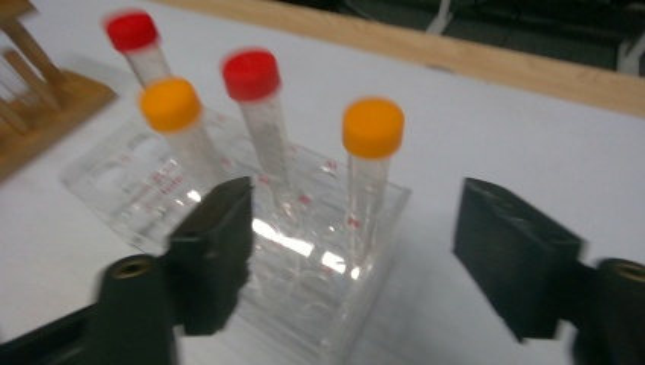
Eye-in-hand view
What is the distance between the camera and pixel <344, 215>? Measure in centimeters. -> approx. 14.6 centimeters
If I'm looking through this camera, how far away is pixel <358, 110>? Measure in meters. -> approx. 0.111 meters
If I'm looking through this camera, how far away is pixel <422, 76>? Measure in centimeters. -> approx. 31.6 centimeters
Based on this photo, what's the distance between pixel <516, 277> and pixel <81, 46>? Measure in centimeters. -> approx. 47.4 centimeters
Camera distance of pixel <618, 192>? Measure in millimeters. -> approx. 227 millimeters
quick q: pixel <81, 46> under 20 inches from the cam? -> yes
